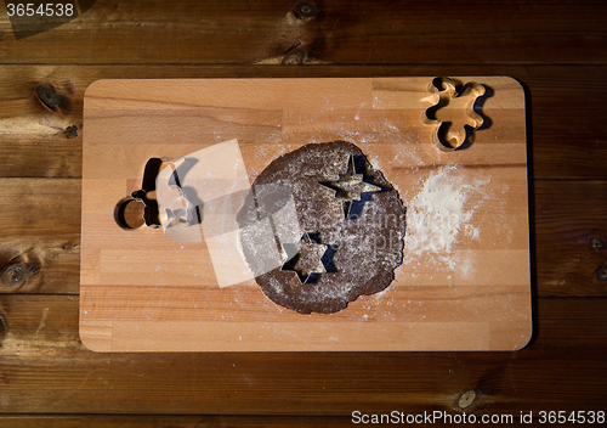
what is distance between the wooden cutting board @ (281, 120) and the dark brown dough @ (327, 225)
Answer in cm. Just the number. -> 11.8
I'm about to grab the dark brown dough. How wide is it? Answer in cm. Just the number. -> 17.0
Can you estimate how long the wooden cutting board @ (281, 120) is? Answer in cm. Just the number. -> 45.1
